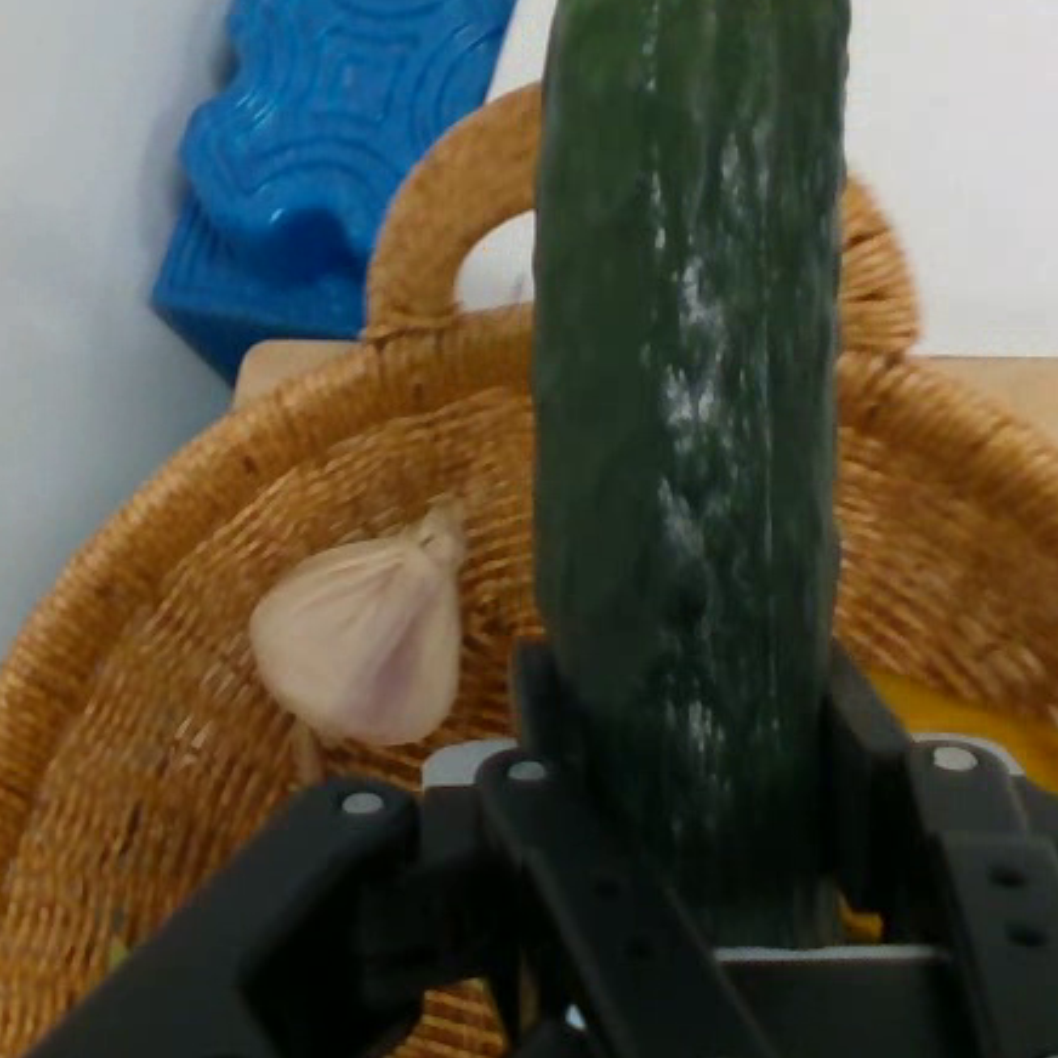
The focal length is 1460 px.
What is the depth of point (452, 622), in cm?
32.9
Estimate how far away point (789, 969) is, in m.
0.117
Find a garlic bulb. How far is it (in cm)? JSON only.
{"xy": [357, 639], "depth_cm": 32.0}
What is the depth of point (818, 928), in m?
0.168
